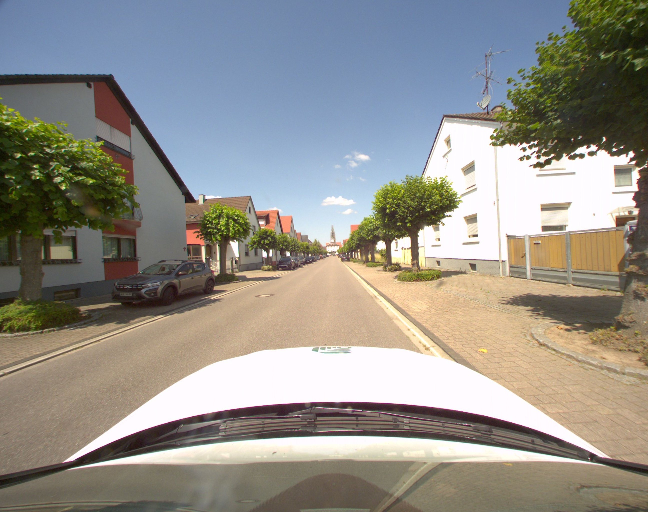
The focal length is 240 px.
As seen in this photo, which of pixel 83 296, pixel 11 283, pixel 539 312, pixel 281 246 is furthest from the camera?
pixel 281 246

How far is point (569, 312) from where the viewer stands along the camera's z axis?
494cm

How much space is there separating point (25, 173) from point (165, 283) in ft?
14.0

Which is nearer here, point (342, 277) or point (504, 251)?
point (504, 251)

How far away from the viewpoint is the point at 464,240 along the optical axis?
13785mm

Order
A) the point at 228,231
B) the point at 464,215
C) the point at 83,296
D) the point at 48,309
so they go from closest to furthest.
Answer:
1. the point at 48,309
2. the point at 83,296
3. the point at 464,215
4. the point at 228,231

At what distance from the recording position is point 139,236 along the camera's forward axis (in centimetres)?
1343

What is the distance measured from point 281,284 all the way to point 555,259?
1155cm

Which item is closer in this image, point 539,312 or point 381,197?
point 539,312

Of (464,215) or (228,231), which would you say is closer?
(464,215)

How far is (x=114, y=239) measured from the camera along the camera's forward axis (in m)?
12.3

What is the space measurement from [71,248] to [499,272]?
61.1ft

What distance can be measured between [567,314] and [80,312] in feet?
38.7

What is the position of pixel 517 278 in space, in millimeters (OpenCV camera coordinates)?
(7580, 939, 9745)

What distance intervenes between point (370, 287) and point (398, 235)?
810cm

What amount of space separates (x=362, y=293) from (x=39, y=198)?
9.26 m

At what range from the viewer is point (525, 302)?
6095 millimetres

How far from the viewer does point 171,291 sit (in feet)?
28.6

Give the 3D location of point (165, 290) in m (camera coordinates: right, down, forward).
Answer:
(-5.67, 1.24, 8.44)

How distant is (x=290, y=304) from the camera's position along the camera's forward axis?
24.6ft

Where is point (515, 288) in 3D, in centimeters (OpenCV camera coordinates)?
(601, 108, 781)

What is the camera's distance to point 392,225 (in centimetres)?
1196

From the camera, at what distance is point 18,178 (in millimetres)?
5384
